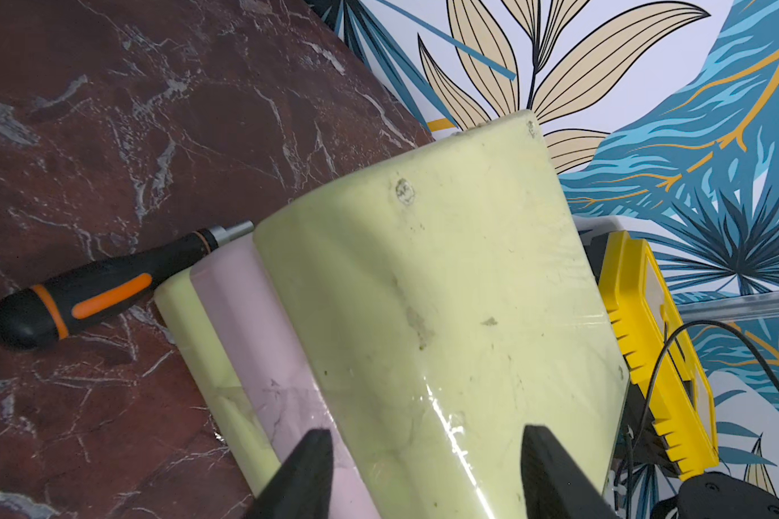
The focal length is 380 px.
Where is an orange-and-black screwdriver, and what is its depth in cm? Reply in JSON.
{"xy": [47, 311], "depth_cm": 20.6}
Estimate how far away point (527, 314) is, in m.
0.187
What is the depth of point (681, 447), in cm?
57.6
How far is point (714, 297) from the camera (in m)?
0.796
